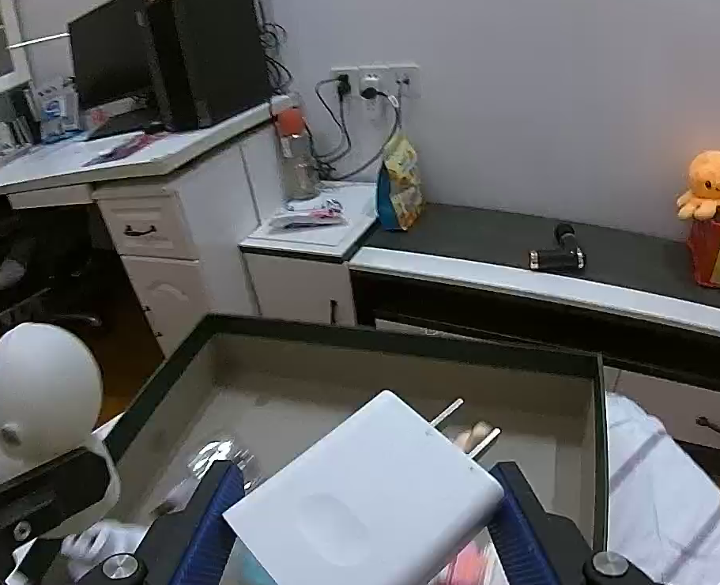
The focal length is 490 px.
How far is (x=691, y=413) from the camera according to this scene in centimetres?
88.1

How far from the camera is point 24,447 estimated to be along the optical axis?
0.356 ft

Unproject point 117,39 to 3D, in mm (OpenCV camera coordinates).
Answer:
(-764, -831, 1273)

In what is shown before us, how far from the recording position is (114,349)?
64.77 inches

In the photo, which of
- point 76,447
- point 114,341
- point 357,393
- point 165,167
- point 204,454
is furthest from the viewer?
point 114,341

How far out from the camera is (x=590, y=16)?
2.969ft

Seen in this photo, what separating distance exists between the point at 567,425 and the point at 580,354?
48mm

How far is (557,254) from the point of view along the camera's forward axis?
3.245 feet

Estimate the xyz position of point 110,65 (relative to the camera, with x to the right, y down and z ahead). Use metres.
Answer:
(-0.816, -0.777, 1.342)

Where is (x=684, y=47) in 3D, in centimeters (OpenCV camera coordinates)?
(73.3, -58.8, 83.3)

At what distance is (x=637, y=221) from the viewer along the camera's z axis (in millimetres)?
1110

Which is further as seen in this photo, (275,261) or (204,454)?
(275,261)

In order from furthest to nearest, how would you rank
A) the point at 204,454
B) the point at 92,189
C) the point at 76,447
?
the point at 92,189
the point at 204,454
the point at 76,447

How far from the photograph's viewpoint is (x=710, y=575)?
0.598 feet

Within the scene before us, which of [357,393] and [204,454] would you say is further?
[357,393]

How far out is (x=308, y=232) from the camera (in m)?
1.20

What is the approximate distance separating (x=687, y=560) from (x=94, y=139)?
181.1 centimetres

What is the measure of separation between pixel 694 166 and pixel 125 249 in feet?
4.55

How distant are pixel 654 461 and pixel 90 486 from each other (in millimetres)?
303

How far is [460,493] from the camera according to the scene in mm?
93

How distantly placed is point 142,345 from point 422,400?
155.4 centimetres

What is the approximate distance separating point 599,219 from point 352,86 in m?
0.74

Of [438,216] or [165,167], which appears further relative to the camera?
[438,216]
